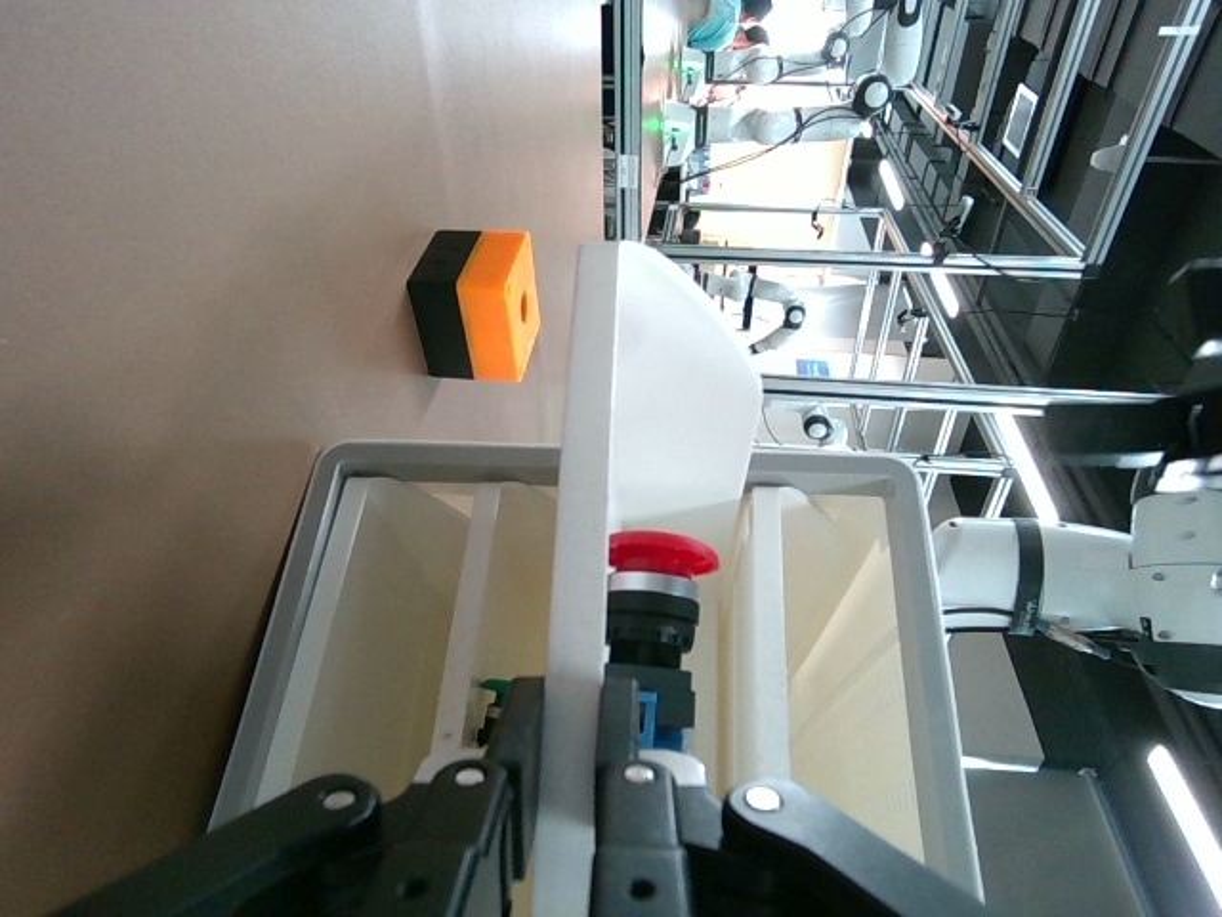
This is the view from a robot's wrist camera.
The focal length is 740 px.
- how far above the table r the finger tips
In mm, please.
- The tips are 163 millimetres up.
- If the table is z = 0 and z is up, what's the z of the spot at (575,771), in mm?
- Its height is 166 millimetres.
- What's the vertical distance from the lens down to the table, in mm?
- It's 187 millimetres up.
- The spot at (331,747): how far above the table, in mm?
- It's 29 millimetres up.
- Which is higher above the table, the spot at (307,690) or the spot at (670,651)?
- The spot at (670,651) is higher.
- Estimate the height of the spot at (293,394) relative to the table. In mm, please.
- It's 0 millimetres up.
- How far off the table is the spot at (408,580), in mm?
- Its height is 32 millimetres.
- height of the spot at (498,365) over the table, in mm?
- Its height is 50 millimetres.
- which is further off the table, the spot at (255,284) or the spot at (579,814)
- The spot at (579,814) is higher.
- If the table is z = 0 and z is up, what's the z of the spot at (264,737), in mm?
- Its height is 17 millimetres.
